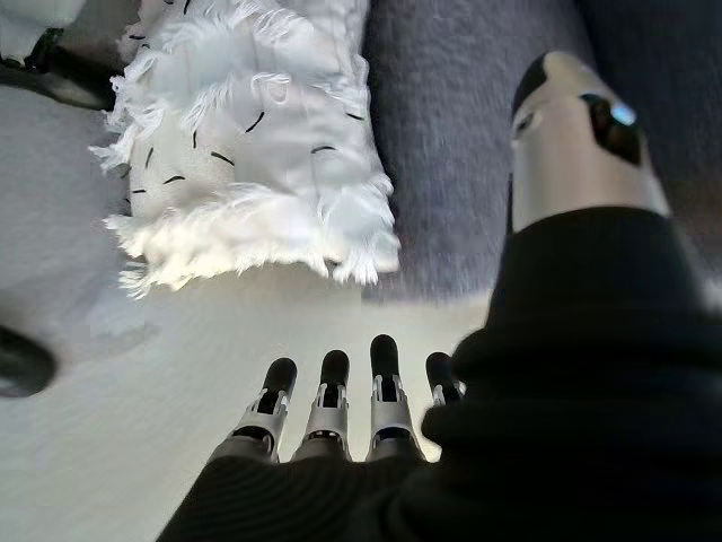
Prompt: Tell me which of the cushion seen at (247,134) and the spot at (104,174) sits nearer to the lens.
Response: the cushion seen at (247,134)

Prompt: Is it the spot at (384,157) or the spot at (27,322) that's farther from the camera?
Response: the spot at (27,322)

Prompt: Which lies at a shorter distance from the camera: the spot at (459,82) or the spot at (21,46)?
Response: the spot at (459,82)

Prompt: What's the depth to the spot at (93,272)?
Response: approximately 0.465 meters

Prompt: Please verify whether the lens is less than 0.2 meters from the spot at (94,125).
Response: no

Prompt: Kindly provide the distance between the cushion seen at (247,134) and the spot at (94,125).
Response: approximately 0.330 meters

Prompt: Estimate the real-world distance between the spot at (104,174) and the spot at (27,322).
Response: approximately 0.213 meters

